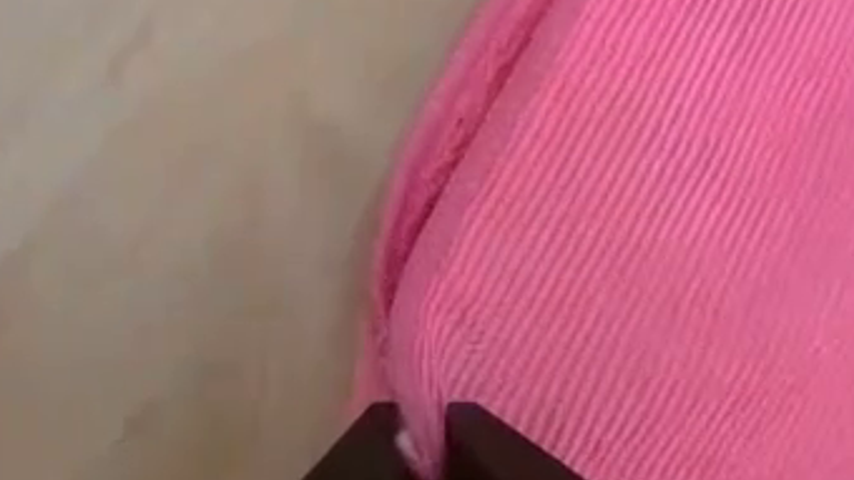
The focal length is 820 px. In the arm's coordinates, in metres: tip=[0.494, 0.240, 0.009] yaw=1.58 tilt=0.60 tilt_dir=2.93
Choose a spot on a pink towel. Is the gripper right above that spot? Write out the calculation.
Pink towel: at (817, 214)
Spot straight below the gripper: (420, 436)
Gap right in the picture ≈ 0.064 m
Gap up in the picture ≈ 0.035 m
Picture right, in the arm's axes = (cos(yaw), sin(yaw)) = (cos(1.58), sin(1.58)) = (-0.009, 1.000)
Picture up, in the arm's axes = (-sin(yaw), cos(yaw)) = (-1.000, -0.009)
Move = gap right * picture right + gap up * picture up = 0.064 * (-0.009, 1.000) + 0.035 * (-1.000, -0.009) = (-0.036, 0.064) m
Target = tip + move = (0.494, 0.240) + (-0.036, 0.064) = (0.458, 0.304) m
Distance to move = sqrt((-0.036)^2 + 0.064^2) = 0.073 m
Lined up (within 0.02 m)? 0.073 >= 0.02, so no
